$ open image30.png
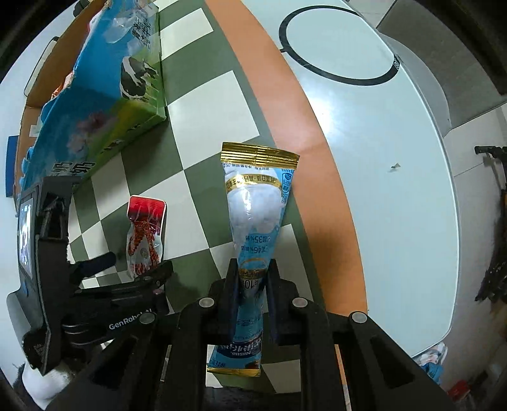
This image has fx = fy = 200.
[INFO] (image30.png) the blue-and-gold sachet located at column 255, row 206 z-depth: 0.10 meters
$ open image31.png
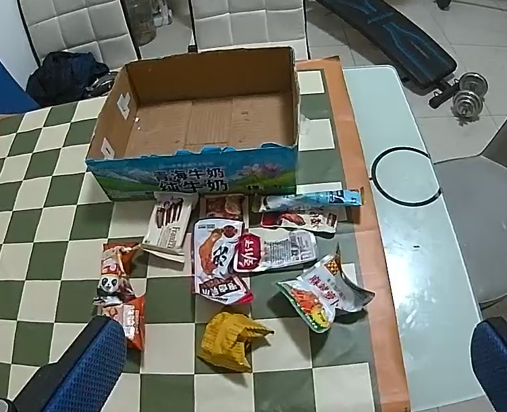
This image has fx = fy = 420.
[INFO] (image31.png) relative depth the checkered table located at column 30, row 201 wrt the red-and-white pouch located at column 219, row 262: 0.13 meters
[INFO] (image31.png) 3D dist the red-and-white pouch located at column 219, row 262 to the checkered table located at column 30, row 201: 0.42 meters
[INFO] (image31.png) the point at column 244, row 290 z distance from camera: 0.59 meters
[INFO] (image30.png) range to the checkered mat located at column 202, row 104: 0.18 meters
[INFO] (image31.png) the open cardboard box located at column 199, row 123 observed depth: 0.79 meters
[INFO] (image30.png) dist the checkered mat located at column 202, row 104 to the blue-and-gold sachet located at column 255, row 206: 0.15 meters
